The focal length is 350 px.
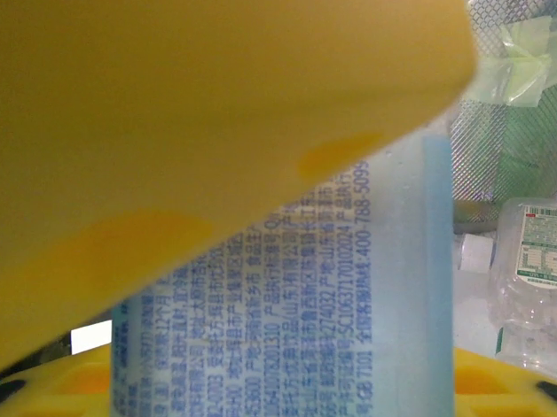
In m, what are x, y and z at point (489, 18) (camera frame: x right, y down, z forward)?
(0.122, -0.110, 0.201)

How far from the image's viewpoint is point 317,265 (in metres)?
0.06

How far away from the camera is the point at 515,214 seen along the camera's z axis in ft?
0.91

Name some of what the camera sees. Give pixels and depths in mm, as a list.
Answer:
- labelled bottle (386,289): 57 mm

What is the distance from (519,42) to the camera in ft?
0.67

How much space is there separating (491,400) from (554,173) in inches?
12.62

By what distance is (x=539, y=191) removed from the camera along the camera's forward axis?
0.31 meters

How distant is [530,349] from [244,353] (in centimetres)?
24.0

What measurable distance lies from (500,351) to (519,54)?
0.19m

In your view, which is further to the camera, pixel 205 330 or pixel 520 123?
pixel 520 123

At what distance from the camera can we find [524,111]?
24.4cm

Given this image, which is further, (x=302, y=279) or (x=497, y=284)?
(x=497, y=284)

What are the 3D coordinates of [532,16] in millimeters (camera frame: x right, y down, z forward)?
(143, -109, 197)

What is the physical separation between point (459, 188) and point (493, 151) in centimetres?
4.4

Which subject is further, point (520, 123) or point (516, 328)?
point (520, 123)

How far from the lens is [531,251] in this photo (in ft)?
0.81

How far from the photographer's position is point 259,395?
5.6 cm

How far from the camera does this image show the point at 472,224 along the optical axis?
331 millimetres
